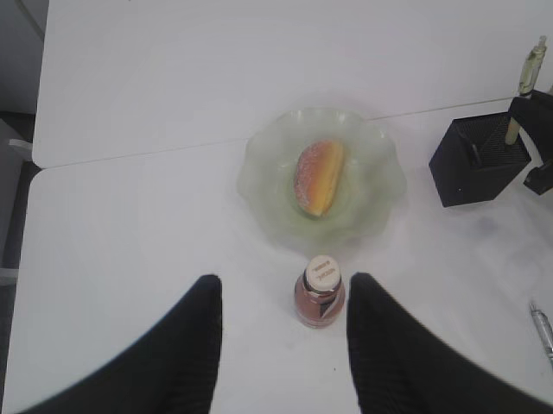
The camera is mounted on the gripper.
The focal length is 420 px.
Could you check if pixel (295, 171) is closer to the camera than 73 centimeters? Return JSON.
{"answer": true}

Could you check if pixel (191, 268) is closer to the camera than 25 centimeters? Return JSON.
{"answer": false}

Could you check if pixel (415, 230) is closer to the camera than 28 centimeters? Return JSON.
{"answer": false}

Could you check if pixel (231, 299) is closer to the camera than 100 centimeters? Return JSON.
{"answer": true}

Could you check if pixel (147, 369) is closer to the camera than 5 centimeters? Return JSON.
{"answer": false}

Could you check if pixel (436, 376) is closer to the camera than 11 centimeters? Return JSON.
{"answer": true}

